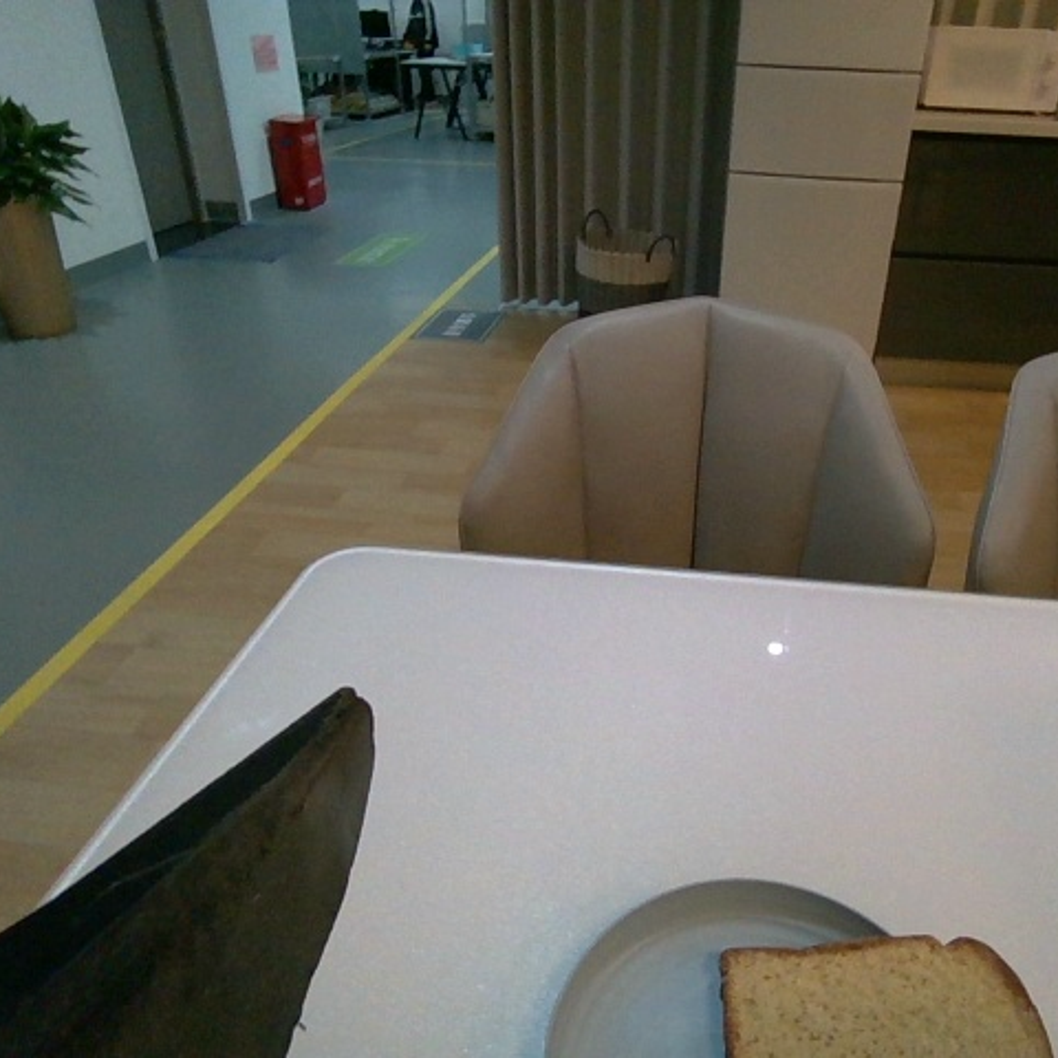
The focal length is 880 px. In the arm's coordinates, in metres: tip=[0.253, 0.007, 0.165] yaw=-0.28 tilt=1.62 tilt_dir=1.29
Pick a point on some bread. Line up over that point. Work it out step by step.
Bread: pixel (873, 997)
Going straight down, the gripper lands: below the picture
Offset right in the picture ≈ 0.108 m
Offset up in the picture ≈ 0.187 m
Picture right, in the arm's axes = (cos(yaw), sin(yaw)) = (cos(-0.28), sin(-0.28)) = (0.961, -0.276)
Picture up, in the arm's axes = (-sin(yaw), cos(yaw)) = (0.276, 0.961)
Move = offset right * picture right + offset up * picture up = 0.108 * (0.961, -0.276) + 0.187 * (0.276, 0.961) = (0.155, 0.150) m
New position = tip + move = (0.253, 0.007) + (0.155, 0.150) = (0.408, 0.157) m
Distance to move = sqrt(0.155^2 + 0.150^2) = 0.216 m
Lined up to begin with (within 0.02 m)? 0.216 >= 0.02, so no
